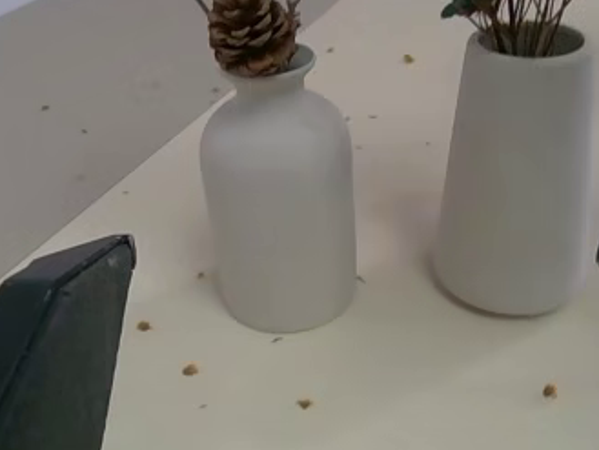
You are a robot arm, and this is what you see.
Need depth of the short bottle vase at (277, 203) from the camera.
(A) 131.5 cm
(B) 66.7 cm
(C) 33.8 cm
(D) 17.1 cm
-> (C)
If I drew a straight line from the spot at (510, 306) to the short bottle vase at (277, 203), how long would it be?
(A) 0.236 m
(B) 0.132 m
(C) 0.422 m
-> (B)
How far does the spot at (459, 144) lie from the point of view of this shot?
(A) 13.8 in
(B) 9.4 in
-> (A)
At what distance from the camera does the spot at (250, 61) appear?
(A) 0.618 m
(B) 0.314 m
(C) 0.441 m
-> (B)
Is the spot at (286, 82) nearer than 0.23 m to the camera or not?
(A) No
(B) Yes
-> (A)
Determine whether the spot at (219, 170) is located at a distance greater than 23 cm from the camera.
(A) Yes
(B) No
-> (A)
